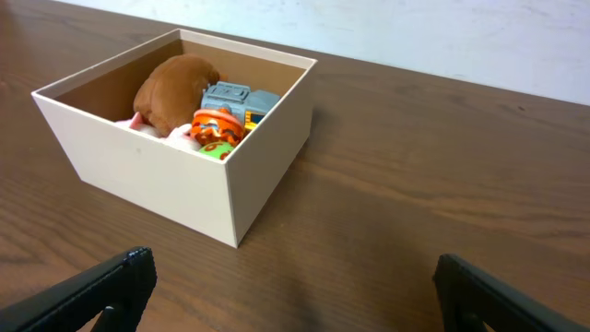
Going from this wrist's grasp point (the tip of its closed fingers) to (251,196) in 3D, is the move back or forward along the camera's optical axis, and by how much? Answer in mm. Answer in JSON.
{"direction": "forward", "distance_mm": 162}

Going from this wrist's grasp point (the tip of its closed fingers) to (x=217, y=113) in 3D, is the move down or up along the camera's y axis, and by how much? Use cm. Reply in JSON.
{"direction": "up", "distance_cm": 8.2}

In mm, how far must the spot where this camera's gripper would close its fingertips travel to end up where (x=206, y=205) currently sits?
157

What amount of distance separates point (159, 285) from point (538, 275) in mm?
324

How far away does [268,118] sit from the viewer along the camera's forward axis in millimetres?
238

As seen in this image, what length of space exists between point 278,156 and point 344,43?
371 mm

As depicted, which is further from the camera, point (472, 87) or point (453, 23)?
point (472, 87)

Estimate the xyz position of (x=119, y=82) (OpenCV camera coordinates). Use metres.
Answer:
(-0.178, -0.085, 0.306)

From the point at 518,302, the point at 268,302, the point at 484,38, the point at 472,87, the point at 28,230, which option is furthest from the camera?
the point at 472,87

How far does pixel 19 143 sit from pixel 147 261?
0.376 m

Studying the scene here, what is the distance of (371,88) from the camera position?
19.57 inches

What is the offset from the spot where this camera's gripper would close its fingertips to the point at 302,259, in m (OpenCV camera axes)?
(0.009, 0.048, 0.165)

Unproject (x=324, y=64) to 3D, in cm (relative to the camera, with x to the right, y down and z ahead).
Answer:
(6.1, -18.8, 55.8)

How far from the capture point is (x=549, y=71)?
48.5 centimetres

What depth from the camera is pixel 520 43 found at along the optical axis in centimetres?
47.4

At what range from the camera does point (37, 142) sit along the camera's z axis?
350mm

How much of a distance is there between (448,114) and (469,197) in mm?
172

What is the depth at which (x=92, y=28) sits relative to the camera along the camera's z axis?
0.628 m

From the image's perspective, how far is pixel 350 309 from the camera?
0.231 meters

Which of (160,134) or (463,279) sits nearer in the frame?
(463,279)

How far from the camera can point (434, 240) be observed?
11.13 inches

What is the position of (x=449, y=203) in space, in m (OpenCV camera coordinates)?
(0.168, 0.041, 0.318)

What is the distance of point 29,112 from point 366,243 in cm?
45.5

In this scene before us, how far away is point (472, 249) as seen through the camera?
277 mm

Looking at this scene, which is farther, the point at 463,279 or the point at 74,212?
the point at 74,212

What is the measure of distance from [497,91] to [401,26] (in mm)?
201

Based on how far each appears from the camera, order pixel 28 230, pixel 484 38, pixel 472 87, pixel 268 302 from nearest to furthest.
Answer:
pixel 268 302, pixel 28 230, pixel 484 38, pixel 472 87
